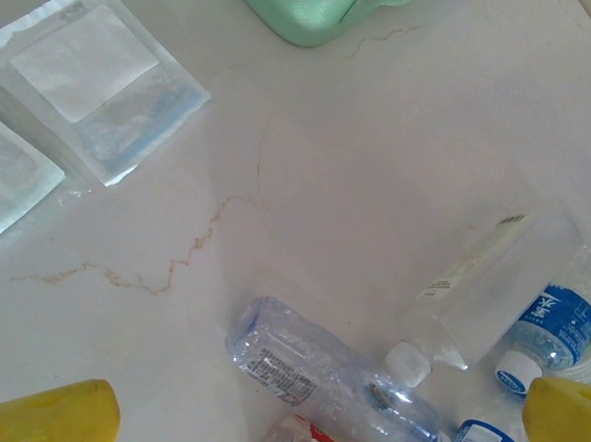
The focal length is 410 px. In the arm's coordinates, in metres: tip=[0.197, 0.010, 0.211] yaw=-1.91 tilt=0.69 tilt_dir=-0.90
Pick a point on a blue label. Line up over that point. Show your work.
Blue label: at (560, 311)
Going straight down, the gripper lands at: (199, 333)
Offset right in the picture ≈ 0.278 m
Offset up in the picture ≈ 0.011 m
Picture right, in the arm's axes = (cos(yaw), sin(yaw)) = (cos(-1.91), sin(-1.91)) = (-0.333, -0.943)
Picture up, in the arm's axes = (-sin(yaw), cos(yaw)) = (0.943, -0.333)
Move = offset right · picture right + offset up · picture up = 0.278 · (-0.333, -0.943) + 0.011 · (0.943, -0.333) = (-0.082, -0.266) m
New position = tip + move = (0.197, 0.010) + (-0.082, -0.266) = (0.115, -0.256) m
Length of the move = √((-0.082)² + (-0.266)²) = 0.278 m
Already lined up (within 0.02 m)? 0.278 ≥ 0.02, so no
